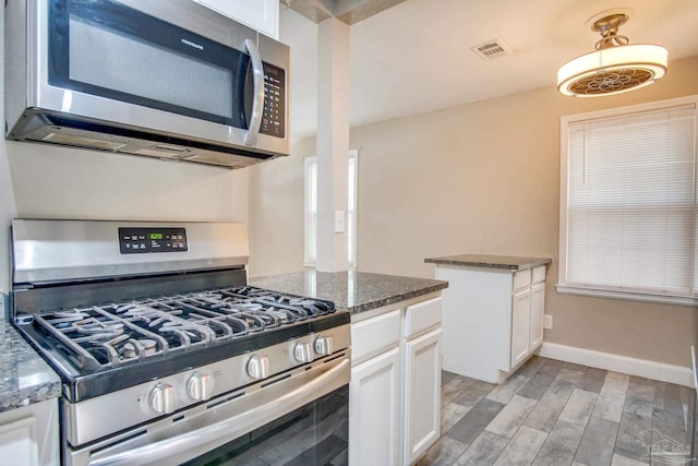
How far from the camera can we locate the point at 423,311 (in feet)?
5.22

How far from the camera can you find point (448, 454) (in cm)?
188

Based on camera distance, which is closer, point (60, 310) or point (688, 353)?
point (60, 310)

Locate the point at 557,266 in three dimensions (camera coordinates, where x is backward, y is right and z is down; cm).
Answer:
(-320, 180, 29)

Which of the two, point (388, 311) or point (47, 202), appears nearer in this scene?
point (47, 202)

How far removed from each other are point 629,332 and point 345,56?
2955mm

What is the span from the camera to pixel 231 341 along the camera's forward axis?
835mm

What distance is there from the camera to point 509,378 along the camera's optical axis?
9.22 feet

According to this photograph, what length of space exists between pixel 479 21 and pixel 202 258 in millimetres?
2084

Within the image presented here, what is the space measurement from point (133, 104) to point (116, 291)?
57 centimetres

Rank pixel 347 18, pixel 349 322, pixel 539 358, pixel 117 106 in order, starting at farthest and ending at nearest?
pixel 539 358, pixel 347 18, pixel 349 322, pixel 117 106

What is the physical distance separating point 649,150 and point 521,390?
203cm

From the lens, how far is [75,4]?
0.86m

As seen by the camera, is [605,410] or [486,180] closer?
[605,410]

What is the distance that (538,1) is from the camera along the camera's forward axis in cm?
202

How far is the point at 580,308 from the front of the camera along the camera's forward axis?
10.2 feet

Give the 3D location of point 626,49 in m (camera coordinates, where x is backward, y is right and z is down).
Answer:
(-1.92, 1.44, -0.95)

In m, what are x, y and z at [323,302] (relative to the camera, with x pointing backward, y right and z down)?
(-1.19, -0.08, 0.22)

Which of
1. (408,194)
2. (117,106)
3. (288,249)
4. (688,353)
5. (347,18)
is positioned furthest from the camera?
(288,249)

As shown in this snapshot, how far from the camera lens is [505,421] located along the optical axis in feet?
7.20

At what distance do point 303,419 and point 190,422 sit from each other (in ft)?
1.16

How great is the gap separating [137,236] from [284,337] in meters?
0.63

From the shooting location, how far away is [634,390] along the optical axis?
261cm
